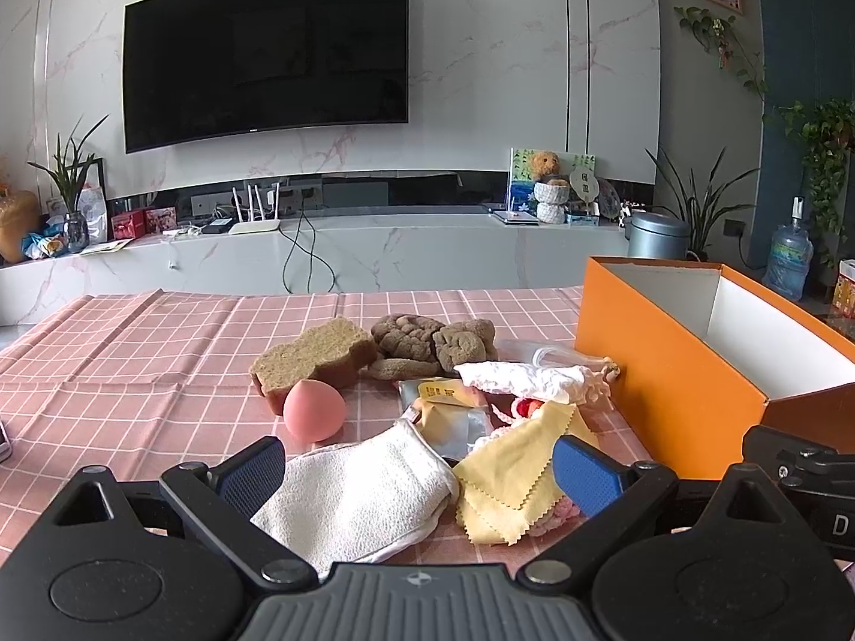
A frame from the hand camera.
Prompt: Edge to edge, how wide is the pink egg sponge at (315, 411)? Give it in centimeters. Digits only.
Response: 5.5

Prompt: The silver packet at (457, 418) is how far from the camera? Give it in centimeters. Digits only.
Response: 34.8

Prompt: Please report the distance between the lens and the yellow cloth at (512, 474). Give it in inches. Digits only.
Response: 11.1

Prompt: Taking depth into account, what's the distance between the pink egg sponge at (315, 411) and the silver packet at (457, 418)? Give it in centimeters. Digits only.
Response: 11.6

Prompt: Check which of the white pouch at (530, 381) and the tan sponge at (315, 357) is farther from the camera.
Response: tan sponge

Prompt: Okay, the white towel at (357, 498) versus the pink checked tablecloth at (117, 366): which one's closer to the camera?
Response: white towel

